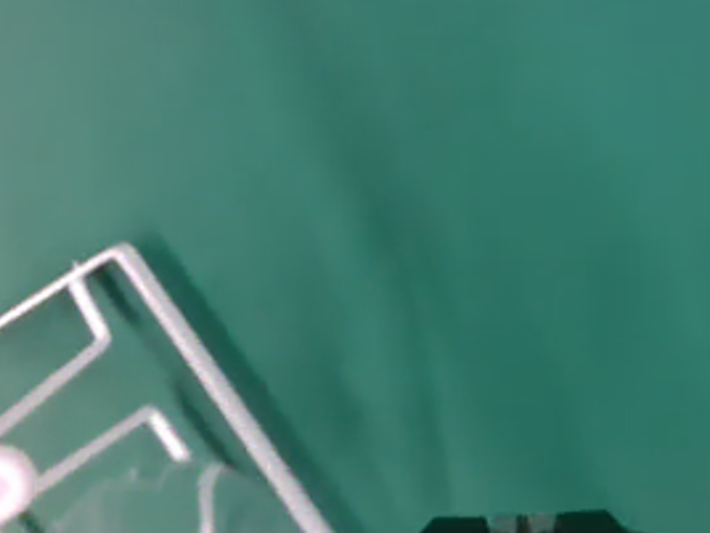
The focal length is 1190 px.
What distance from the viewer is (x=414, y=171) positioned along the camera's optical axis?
1.497 feet

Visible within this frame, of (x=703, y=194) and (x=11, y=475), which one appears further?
(x=703, y=194)

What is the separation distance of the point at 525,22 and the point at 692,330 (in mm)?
136

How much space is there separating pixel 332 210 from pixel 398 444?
0.316 ft

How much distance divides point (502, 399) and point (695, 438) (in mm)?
79

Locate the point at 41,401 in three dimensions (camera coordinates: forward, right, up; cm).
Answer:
(48.8, -11.9, -5.2)

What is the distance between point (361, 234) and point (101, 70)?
11.3 cm

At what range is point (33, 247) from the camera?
0.48 meters

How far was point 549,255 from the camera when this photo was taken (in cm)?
45.7

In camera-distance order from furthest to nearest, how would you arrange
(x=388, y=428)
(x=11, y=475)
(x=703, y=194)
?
1. (x=388, y=428)
2. (x=703, y=194)
3. (x=11, y=475)

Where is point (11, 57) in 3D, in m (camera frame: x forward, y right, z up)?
(0.463, -0.125, 0.077)

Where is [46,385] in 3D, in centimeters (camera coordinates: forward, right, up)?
(44.8, -10.8, -4.2)

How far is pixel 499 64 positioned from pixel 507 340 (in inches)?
4.22

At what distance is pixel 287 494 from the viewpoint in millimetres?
485

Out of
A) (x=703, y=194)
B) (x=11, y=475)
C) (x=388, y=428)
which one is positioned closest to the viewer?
(x=11, y=475)

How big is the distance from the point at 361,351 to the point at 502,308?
5.7 cm

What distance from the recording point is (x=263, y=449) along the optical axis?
1.583 ft

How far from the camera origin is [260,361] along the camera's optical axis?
47.7 centimetres

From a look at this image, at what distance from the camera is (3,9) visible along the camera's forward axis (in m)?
0.46

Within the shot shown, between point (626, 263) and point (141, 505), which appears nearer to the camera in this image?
point (626, 263)

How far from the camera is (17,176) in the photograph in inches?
18.59

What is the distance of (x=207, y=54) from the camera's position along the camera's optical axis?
455mm
